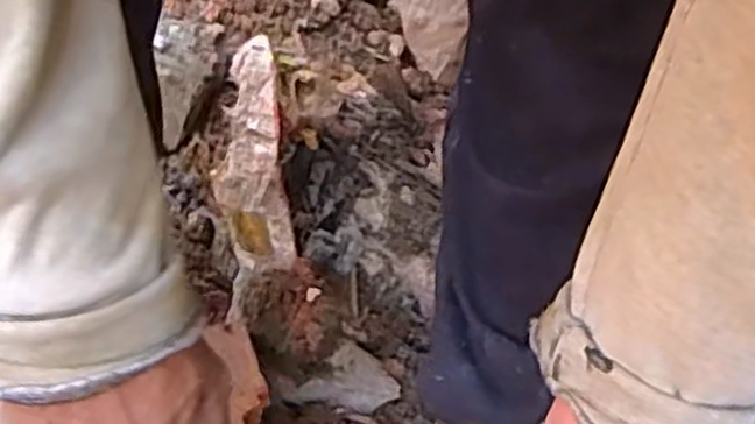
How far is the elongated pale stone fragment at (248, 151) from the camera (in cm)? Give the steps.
Endpoints: (246, 41), (271, 270)
Physical size ~ 18.3 cm
Size in pixels = sqrt((271 - 246)**2 + (270 - 41)**2) = 230 px
Focal length ~ 850 px
Depth = focal length * physical size / size in pixels = 850 * 18.3 / 230 = 67.6 cm
